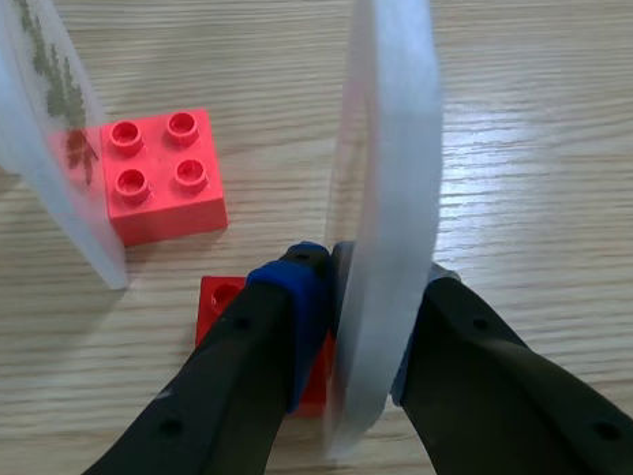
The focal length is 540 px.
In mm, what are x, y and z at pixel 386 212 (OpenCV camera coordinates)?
(11, -4, 87)

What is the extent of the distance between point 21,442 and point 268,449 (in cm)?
7.0

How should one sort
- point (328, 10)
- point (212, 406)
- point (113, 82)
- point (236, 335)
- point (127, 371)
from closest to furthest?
1. point (212, 406)
2. point (236, 335)
3. point (127, 371)
4. point (113, 82)
5. point (328, 10)

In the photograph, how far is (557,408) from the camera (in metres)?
0.087

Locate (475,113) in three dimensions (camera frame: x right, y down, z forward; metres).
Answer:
(0.057, -0.044, 0.193)

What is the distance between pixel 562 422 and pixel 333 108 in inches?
5.26

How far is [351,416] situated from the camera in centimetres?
11.7

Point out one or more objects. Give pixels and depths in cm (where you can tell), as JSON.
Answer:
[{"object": "four-stud brick", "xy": [164, 174], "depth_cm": 14.9}, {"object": "low brick", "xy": [220, 303]}, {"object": "upright leaf card", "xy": [388, 139], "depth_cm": 8.4}]

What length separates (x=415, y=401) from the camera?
135 mm

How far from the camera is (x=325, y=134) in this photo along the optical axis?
0.185 meters

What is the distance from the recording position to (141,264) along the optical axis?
161mm

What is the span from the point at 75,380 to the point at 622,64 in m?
0.221

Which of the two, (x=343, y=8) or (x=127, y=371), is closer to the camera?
(x=127, y=371)

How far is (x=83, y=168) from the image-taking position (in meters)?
0.126

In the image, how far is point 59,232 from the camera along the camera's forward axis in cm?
16.4

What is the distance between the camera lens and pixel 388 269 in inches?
3.61

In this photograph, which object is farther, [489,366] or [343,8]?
[343,8]
